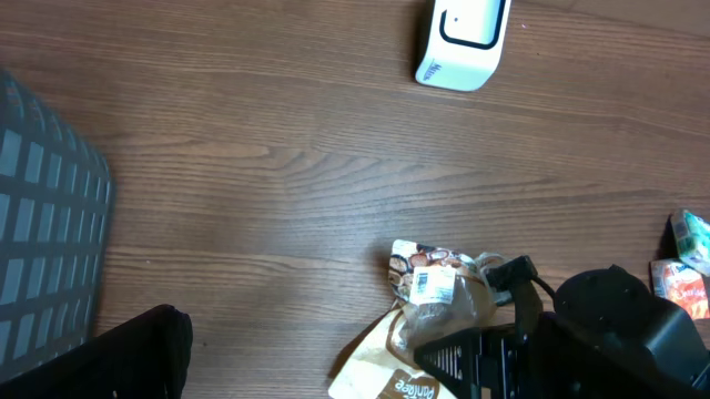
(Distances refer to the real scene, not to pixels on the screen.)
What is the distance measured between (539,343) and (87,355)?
100 millimetres

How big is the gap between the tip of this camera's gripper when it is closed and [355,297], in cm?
32.6

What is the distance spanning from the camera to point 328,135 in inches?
17.05

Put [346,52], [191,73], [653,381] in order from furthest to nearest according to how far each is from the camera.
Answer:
[346,52] → [191,73] → [653,381]

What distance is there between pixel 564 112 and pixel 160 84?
0.52 m

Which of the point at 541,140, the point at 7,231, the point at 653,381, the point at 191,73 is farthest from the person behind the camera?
the point at 541,140

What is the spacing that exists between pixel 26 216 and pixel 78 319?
5.66 inches

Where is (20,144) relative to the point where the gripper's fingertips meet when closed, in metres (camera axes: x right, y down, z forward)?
(-0.197, -0.067, 0.115)

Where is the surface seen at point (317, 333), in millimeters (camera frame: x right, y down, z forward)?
(-43, 147, 400)

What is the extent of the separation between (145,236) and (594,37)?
0.66m

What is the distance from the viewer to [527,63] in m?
0.50

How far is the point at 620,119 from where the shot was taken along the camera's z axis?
0.52m

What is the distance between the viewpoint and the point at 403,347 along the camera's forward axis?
406 millimetres

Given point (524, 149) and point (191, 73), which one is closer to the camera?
point (191, 73)

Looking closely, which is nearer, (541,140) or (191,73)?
(191,73)

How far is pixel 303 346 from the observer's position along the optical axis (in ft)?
1.30

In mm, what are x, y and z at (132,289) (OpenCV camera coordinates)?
(-234, 93, 373)

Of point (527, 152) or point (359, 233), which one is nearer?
point (359, 233)

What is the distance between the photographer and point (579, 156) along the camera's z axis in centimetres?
49.3

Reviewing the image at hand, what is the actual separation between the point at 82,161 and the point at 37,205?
0.07 meters

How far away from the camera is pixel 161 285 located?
0.38m

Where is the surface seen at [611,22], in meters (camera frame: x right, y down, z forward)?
(0.384, -0.269, 0.536)

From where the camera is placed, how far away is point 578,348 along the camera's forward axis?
3.01 inches

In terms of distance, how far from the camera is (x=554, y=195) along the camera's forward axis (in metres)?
0.48

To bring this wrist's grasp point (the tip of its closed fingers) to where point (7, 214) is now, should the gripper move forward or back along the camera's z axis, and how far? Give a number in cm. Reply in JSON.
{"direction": "forward", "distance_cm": 11.0}

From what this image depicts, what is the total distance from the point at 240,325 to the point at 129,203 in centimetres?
17.7

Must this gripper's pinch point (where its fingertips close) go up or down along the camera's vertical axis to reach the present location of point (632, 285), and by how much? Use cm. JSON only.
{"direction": "down", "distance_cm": 2.6}
